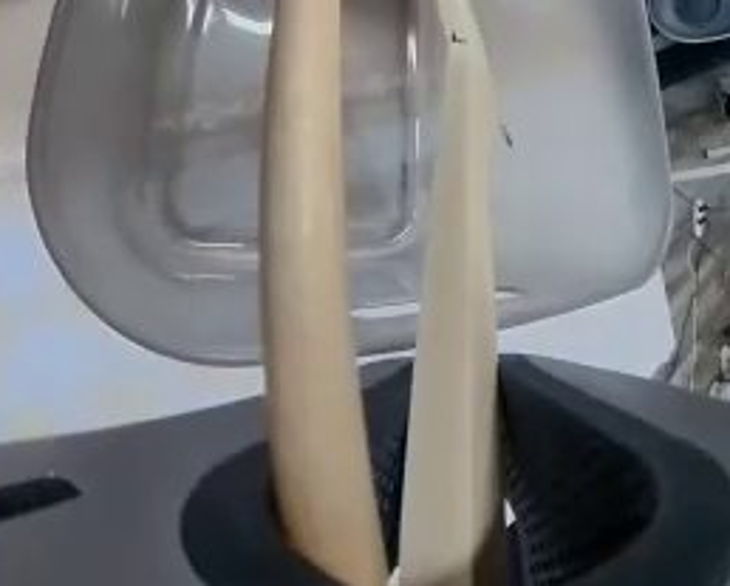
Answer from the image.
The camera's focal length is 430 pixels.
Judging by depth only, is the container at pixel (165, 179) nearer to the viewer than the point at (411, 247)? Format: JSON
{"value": true}
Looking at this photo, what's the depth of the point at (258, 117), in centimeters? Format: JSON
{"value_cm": 29.8}
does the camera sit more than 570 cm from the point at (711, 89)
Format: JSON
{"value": false}
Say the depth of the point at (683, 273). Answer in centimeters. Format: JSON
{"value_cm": 220.8}
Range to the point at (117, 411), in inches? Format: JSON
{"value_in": 12.4}
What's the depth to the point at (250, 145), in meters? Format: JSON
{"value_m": 0.300}
